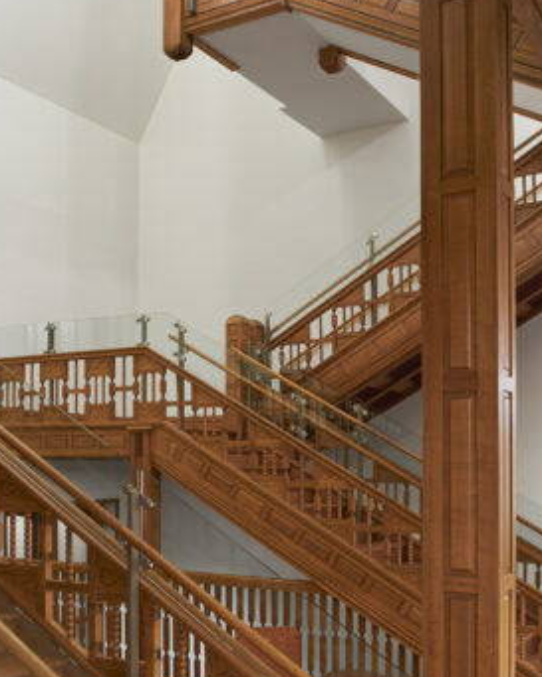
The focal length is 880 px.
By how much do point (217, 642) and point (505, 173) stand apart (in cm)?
199

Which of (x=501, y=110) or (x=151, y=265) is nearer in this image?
(x=501, y=110)

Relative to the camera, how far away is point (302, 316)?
361 inches

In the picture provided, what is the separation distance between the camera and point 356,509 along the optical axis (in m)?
6.78

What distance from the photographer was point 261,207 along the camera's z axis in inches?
458

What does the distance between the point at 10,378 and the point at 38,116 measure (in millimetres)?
5695

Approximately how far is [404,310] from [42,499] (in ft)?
15.6

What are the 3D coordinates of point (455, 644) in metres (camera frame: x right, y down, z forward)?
(0.61, 1.02, 2.90)

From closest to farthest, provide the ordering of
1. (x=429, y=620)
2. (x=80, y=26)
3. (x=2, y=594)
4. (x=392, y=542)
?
(x=429, y=620), (x=2, y=594), (x=392, y=542), (x=80, y=26)

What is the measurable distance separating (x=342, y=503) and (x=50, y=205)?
590 cm

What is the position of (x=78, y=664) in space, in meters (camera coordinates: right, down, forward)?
(-0.89, 1.51, 3.90)

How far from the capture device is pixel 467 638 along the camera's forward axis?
2.88 m

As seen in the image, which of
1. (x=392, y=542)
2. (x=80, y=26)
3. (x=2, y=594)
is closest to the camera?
(x=2, y=594)

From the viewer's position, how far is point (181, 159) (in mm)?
12079

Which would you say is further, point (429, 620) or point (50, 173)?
point (50, 173)

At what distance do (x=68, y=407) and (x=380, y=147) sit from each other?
519 centimetres

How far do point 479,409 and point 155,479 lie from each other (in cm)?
472

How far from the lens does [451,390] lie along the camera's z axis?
2994mm

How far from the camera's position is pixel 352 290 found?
8.83 m

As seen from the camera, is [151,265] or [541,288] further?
[151,265]

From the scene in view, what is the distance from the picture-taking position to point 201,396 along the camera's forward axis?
7.54 m

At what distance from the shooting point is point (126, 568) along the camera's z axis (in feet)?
12.2

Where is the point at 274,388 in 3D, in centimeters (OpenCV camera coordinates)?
(3, 50, 868)
